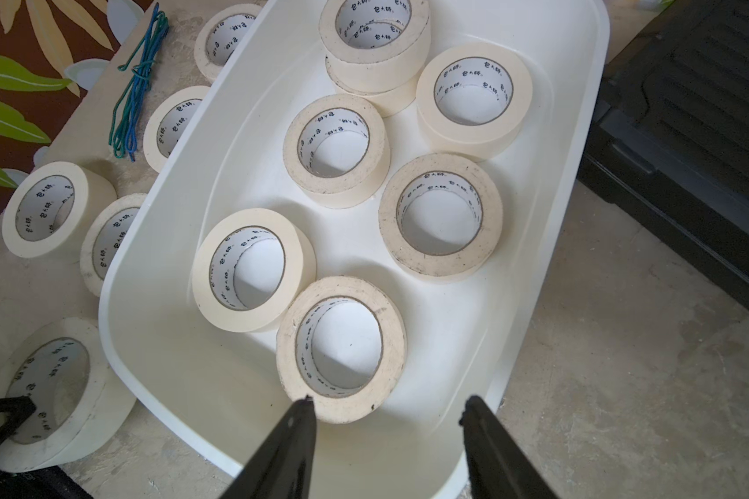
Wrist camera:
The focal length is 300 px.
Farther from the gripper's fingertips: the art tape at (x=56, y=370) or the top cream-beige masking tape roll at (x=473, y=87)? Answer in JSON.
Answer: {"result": "art tape"}
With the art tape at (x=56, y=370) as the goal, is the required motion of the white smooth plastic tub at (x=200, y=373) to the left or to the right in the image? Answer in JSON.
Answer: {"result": "left"}
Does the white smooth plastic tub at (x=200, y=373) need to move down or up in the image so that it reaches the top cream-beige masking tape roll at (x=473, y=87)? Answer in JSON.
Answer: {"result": "up"}
